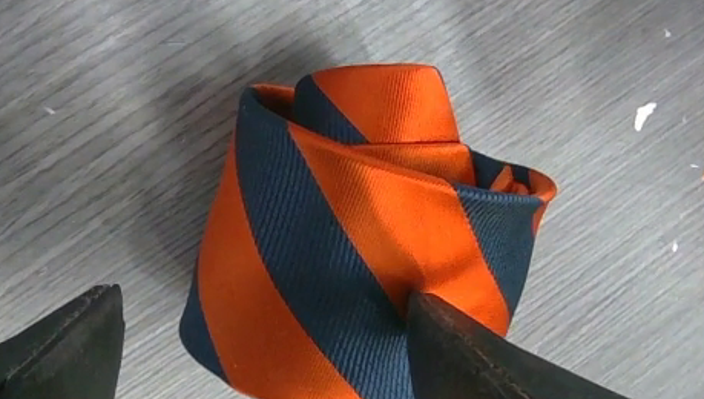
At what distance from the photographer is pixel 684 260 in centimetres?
28.0

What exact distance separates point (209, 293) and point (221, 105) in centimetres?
5.1

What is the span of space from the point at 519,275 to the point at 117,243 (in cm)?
10.1

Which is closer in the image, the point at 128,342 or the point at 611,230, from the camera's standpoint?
the point at 128,342

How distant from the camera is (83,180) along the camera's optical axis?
0.160 meters

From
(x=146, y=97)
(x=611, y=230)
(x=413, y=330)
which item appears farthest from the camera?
(x=611, y=230)

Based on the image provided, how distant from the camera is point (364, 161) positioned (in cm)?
13.4

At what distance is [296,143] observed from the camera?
13.5cm

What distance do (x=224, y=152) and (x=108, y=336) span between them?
6.4 cm

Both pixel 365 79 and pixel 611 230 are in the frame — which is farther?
pixel 611 230

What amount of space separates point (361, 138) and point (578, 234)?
0.133m

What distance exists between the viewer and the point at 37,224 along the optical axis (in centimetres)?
15.9

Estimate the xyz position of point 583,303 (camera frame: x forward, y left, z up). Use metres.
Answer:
(0.262, -0.087, -0.039)

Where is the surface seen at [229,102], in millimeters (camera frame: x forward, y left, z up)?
(171, 32, 25)

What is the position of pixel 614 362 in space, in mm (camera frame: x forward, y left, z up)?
(284, -106, -67)

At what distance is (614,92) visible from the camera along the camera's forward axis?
230mm

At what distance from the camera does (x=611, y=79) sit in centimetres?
22.8

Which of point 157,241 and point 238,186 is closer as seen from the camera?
point 238,186

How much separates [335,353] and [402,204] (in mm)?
35

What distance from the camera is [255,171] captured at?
14.1 cm

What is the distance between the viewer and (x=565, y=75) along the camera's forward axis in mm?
218

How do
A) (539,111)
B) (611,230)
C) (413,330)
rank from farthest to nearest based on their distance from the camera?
1. (611,230)
2. (539,111)
3. (413,330)

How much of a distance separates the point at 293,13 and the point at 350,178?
0.059 m
